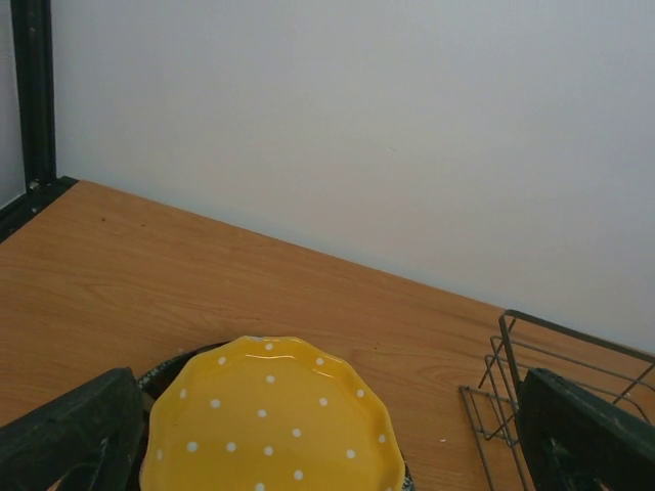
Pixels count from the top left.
Operator: At what distance from the camera does the surface at (436, 467) appear? Tell me briefly.
Robot: Roughly 40.4 centimetres from the viewpoint.
Operator: I need to know which is nearer the camera, the surface at (55, 302) or the surface at (262, 244). Tell me briefly.
Robot: Closer: the surface at (55, 302)
Operator: Straight-line distance, the surface at (440, 270) to the surface at (55, 302)? Tell me briefly.
Robot: About 54.4 centimetres apart.
Operator: Are the camera and the surface at (342, 368) less than 90 centimetres apart? Yes or no?
Robot: yes
